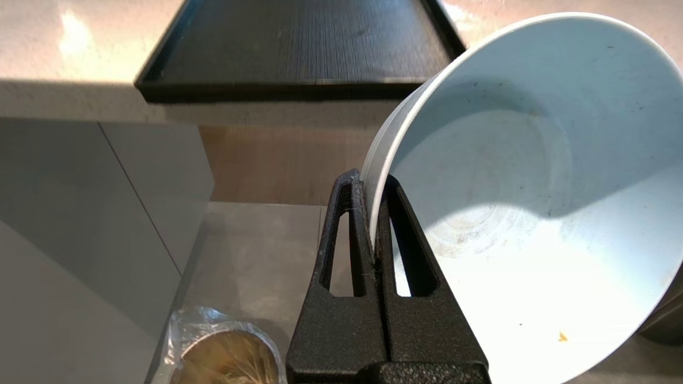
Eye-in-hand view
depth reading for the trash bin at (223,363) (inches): 30.7
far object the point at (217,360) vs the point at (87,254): point at (217,360)
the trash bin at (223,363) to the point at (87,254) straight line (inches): 14.0
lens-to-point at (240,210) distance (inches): 50.8
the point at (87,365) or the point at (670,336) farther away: point at (670,336)
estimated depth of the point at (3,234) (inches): 18.0
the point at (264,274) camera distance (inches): 44.2
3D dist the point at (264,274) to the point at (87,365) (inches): 21.4
